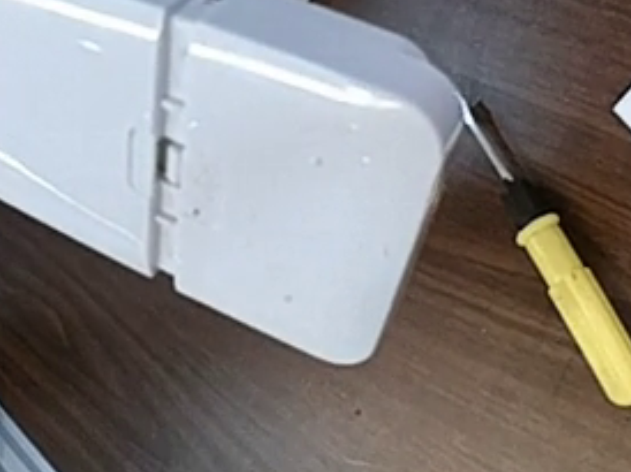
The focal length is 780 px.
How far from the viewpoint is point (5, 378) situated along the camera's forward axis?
1.761 feet

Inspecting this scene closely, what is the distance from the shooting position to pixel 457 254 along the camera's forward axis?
1.110ft

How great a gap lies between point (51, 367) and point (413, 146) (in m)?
0.46

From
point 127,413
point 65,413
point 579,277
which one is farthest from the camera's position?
point 65,413

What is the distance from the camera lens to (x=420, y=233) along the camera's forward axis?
107mm

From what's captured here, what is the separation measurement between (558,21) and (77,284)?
33.6 cm

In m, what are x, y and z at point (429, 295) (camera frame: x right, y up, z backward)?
(0.050, -0.027, -0.345)

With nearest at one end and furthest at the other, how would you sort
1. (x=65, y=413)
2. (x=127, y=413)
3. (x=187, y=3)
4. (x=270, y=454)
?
1. (x=187, y=3)
2. (x=270, y=454)
3. (x=127, y=413)
4. (x=65, y=413)

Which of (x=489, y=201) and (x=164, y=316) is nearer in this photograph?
(x=489, y=201)

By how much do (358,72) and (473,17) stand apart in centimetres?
26.0

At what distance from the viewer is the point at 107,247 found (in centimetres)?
13.5

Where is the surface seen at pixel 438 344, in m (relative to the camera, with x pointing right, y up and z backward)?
(0.054, -0.048, -0.340)

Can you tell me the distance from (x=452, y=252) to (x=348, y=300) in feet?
0.75

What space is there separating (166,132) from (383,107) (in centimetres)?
3.5

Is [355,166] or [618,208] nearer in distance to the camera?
[355,166]

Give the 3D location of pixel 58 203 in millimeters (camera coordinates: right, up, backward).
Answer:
(-45, 5, -133)

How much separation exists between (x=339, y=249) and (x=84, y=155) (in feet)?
0.14

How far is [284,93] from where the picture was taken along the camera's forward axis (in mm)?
99

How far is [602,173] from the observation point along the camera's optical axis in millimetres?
301

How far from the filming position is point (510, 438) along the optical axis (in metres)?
0.32

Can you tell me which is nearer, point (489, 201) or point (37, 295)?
point (489, 201)

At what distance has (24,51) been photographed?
113 millimetres

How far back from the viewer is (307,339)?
0.417 feet
